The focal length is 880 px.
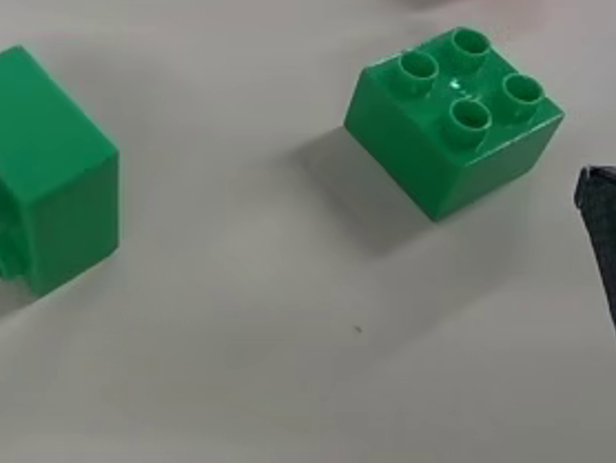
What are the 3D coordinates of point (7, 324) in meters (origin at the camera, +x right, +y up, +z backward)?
(-0.054, -0.017, -0.157)

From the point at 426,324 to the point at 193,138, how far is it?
0.063 metres

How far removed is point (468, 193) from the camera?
18.7 cm

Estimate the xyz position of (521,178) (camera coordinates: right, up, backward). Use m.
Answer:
(0.047, 0.012, -0.199)

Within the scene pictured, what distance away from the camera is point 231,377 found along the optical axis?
15.8 centimetres

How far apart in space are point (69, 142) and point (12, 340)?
0.038 metres

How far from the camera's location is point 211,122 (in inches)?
7.61

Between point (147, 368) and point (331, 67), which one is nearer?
point (147, 368)

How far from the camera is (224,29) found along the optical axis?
0.694 ft

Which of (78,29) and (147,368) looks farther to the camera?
(78,29)

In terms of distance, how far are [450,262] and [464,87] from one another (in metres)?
0.038

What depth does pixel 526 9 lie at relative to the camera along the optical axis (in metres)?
0.235

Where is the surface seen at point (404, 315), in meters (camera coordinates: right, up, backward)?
(0.018, -0.016, -0.173)

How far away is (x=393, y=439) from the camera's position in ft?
0.511

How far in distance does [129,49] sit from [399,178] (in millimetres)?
70

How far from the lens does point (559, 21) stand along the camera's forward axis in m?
0.235

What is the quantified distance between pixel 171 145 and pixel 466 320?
0.232ft

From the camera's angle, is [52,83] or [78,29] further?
[78,29]

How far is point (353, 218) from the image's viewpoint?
0.607ft

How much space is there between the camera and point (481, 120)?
0.182 meters

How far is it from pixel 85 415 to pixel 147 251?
3.6 cm
